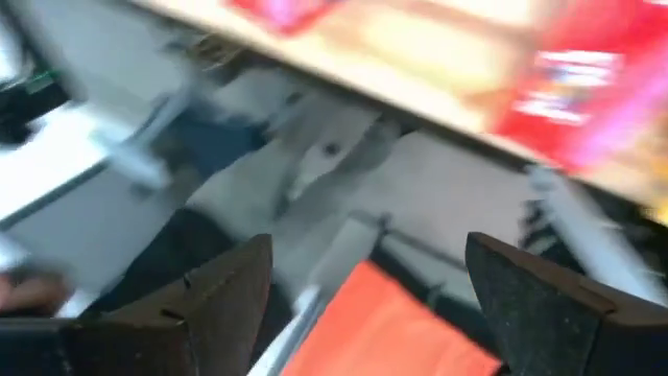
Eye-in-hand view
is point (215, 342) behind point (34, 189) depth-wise Nope
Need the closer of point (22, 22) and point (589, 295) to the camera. Point (589, 295)
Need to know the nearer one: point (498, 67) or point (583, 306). Point (583, 306)
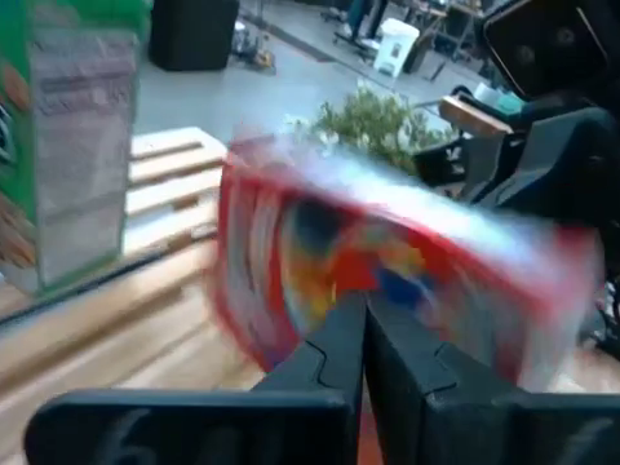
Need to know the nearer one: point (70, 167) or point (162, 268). Point (70, 167)
